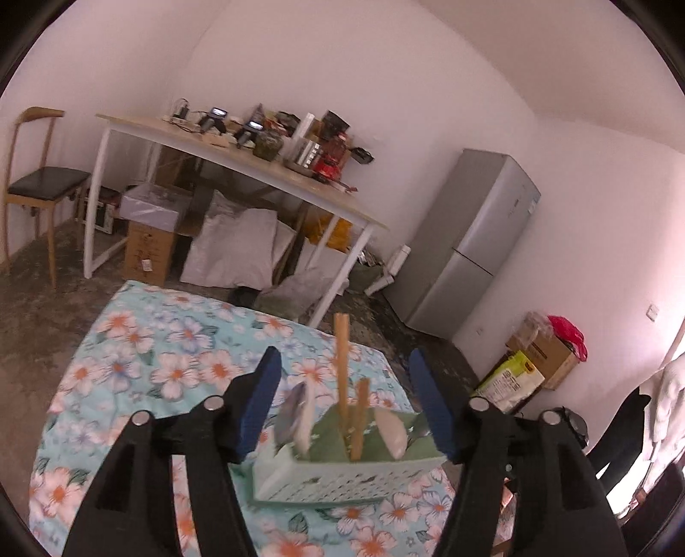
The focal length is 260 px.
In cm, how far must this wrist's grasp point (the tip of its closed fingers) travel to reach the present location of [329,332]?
136.8

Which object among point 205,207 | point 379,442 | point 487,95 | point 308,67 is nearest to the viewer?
point 379,442

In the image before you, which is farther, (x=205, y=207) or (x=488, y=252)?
(x=488, y=252)

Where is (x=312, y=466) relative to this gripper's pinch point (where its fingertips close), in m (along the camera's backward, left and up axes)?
(-0.023, 0.021, -0.089)

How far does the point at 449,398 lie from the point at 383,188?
211.4 cm

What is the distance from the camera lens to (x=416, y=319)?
77.62 inches

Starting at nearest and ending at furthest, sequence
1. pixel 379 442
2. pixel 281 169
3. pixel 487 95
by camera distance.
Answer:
pixel 379 442, pixel 281 169, pixel 487 95

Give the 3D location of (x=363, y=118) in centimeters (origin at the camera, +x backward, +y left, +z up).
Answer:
(-169.8, -15.8, 129.5)

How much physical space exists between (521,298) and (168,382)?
2.19 metres

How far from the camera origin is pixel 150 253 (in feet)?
2.99

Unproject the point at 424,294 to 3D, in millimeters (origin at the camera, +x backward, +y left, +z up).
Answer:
(-1901, -607, -41)

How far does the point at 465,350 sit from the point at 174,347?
2.25 metres

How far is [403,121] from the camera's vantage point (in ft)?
5.77

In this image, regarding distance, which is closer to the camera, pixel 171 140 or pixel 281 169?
pixel 171 140

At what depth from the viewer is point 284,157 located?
108.4 cm

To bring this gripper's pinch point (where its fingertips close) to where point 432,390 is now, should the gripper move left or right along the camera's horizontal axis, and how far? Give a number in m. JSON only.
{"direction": "right", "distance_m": 0.035}

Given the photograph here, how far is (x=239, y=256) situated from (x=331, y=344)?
1.00m

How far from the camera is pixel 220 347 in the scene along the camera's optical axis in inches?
13.25

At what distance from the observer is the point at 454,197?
1.89m

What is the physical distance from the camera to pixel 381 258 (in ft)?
7.43

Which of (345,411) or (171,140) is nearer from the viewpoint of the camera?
(345,411)

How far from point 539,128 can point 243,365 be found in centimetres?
333.8

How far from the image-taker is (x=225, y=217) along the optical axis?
112.8 cm

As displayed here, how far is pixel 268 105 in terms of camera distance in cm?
152.6

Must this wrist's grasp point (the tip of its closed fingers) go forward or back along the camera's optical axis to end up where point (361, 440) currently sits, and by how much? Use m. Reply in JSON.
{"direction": "forward", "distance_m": 0.042}

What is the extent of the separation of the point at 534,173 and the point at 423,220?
1280 millimetres

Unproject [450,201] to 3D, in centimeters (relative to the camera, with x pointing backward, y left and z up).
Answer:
(-191.5, -86.6, 70.3)
